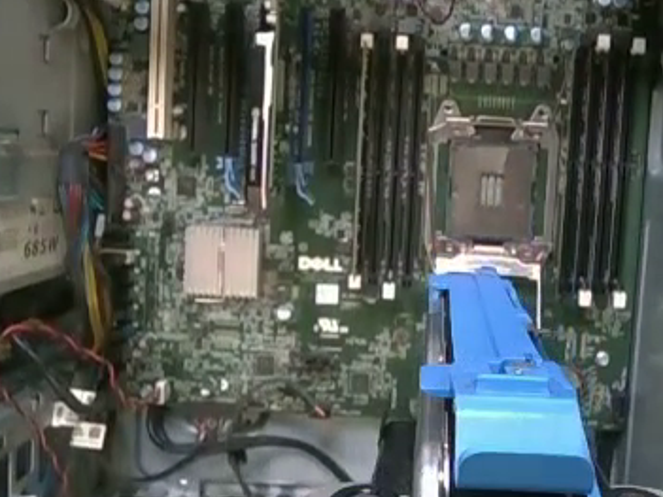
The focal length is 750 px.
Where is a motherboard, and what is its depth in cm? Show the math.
Location: (352, 119)
Endpoints: (111, 157), (641, 174)
Span in pixels = √((641 − 111)² + (174 − 157)²) = 530 px
Real span ≈ 31.8 cm
Depth = focal length × real span ÷ span in pixels = 750 × 31.8 ÷ 530 = 45.0 cm
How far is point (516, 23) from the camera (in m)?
0.444
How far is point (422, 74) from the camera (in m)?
0.443
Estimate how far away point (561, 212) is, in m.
0.453
